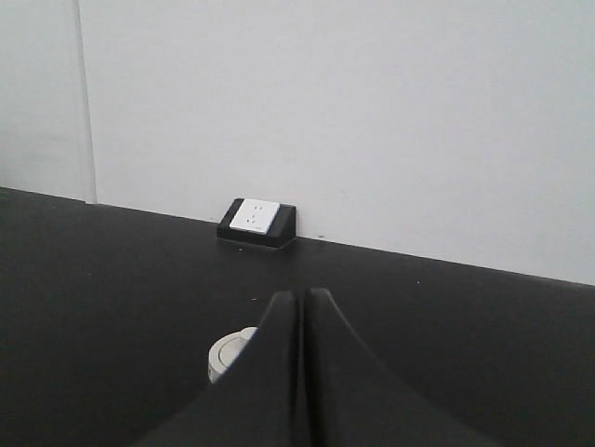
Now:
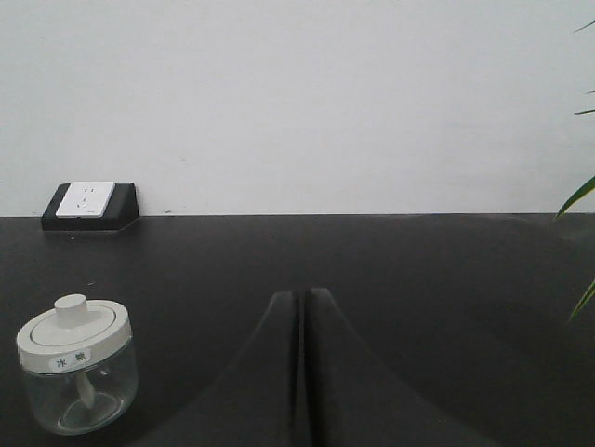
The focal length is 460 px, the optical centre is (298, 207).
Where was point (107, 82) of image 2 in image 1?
[287, 115]
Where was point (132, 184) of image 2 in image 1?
[294, 207]
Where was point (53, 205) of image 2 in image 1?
[228, 217]
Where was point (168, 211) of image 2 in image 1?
[321, 236]
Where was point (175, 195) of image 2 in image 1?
[330, 222]
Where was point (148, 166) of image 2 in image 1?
[310, 192]
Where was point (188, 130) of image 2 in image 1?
[351, 165]
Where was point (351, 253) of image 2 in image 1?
[504, 318]
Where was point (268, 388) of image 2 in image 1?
on the gripper
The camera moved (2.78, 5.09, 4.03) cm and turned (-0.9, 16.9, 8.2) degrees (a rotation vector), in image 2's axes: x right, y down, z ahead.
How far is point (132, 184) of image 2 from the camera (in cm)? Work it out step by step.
Match in image 1: (294, 207)
Lens distortion: small
Corrected for the turn = (294, 207) rotated by (0.9, -16.9, -8.2) degrees = (154, 210)
Shift in y = 210 - 184 = 26 px
Pixels from centre = 210 - 207 = 3 px
Depth = (focal length * move down - pixels from centre * move ahead) / shift = (460 * 5.09 - 3 * 4.03) / 26 = (2341.4 - 12.09) / 26 = 2329.31 / 26 = 89.6 cm
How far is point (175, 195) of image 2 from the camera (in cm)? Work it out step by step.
Match in image 1: (330, 222)
Lens distortion: small
Corrected for the turn = (330, 222) rotated by (0.9, -16.9, -8.2) degrees = (194, 220)
Shift in y = 220 - 195 = 25 px
Pixels from centre = 220 - 207 = 13 px
Depth = (focal length * move down - pixels from centre * move ahead) / shift = (460 * 5.09 - 13 * 4.03) / 25 = (2341.4 - 52.39) / 25 = 2289.01 / 25 = 91.6 cm
